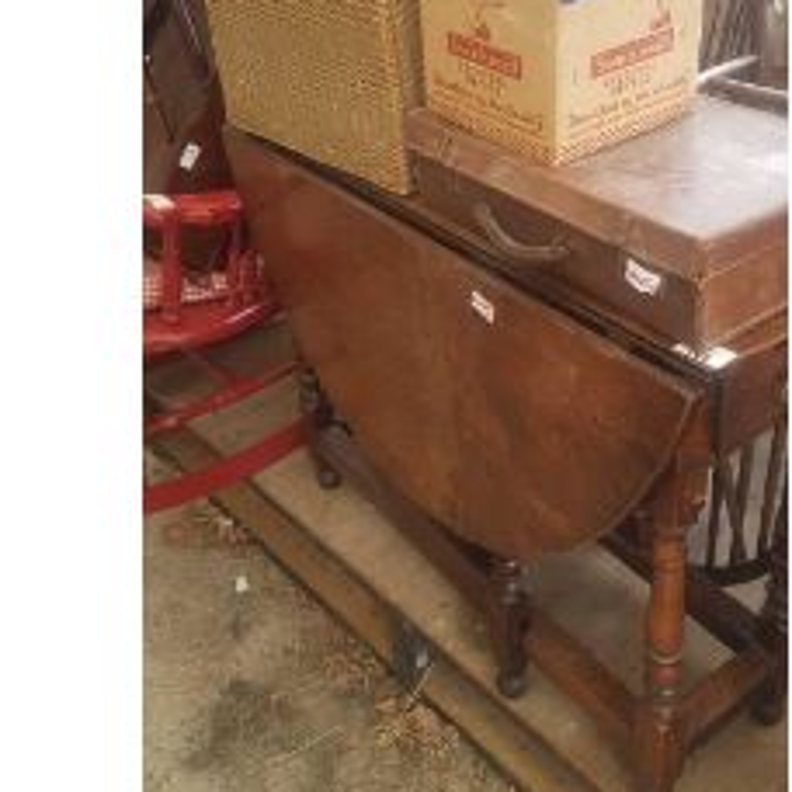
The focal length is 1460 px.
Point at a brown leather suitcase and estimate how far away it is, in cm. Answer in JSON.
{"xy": [633, 217], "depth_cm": 168.7}
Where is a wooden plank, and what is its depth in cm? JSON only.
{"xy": [564, 727], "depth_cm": 223.8}
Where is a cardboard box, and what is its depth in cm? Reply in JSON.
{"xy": [561, 12], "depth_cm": 170.4}
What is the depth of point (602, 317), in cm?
179.4
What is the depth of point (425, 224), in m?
2.05
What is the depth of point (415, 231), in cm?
205.7
